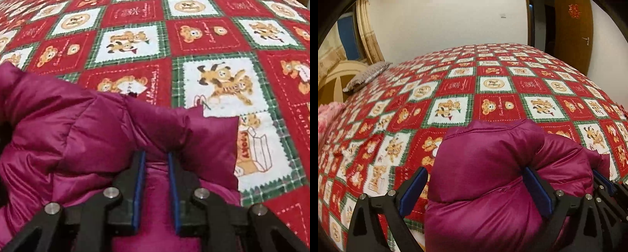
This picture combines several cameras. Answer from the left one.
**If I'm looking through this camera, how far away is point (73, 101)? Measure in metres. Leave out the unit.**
0.119

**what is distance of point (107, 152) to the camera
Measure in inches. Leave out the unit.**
4.4

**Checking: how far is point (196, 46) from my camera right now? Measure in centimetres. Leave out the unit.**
21.1

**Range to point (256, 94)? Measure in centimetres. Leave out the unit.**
16.4

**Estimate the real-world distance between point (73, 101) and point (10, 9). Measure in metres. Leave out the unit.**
0.723

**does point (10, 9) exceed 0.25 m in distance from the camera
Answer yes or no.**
yes

